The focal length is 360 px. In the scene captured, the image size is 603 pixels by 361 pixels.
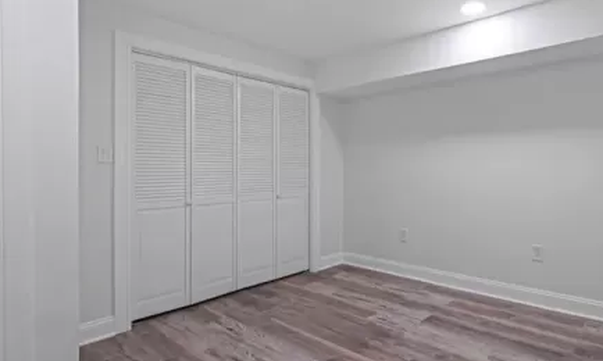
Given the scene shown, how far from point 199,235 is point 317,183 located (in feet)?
4.31

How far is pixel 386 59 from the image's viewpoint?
3.17 metres

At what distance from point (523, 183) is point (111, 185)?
311 cm

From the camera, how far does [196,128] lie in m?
3.22

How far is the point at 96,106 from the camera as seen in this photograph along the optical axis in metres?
2.78

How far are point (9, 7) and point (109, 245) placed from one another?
192cm

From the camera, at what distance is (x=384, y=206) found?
3.81 metres

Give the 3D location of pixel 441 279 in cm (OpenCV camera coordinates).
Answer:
(137, 96, 323)

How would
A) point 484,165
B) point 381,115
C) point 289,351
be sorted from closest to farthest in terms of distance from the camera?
point 289,351, point 484,165, point 381,115

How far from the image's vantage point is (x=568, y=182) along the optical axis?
237 centimetres

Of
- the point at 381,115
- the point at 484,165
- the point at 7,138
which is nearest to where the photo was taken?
the point at 7,138

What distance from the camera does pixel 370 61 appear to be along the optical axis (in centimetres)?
332

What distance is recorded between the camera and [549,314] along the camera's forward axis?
7.71ft

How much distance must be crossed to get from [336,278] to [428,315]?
127cm

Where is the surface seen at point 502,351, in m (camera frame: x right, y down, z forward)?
(1.19, 1.01, 1.89)

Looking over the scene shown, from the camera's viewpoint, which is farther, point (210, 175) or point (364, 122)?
point (364, 122)

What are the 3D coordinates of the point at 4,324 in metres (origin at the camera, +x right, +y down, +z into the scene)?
(-0.85, 0.43, 1.34)

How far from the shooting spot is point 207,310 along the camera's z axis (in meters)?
3.09

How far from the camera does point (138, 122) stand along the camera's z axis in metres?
2.96

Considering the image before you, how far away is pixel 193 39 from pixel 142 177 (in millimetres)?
1164

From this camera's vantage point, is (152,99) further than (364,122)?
No

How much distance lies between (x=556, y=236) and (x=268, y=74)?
2.93 metres
